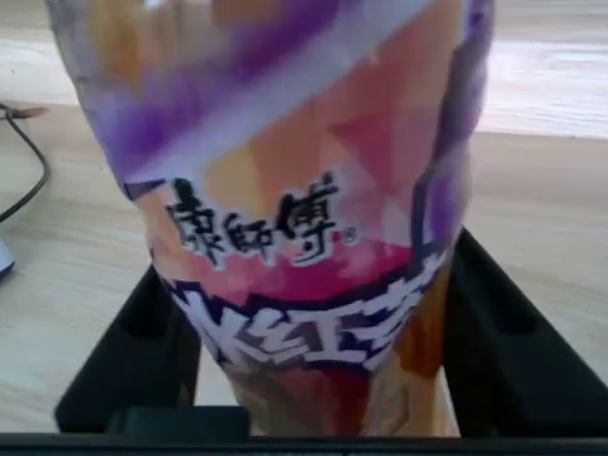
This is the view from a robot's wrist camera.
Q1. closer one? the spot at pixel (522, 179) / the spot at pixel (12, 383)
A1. The spot at pixel (12, 383).

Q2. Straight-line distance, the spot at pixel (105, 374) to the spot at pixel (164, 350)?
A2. 1.1 centimetres.

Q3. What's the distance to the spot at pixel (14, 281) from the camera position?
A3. 25.6 centimetres.

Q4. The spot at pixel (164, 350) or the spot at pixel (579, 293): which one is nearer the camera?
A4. The spot at pixel (164, 350).

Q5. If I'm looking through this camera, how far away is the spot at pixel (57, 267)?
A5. 26.6 centimetres.

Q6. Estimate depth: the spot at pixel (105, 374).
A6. 7.3 centimetres.

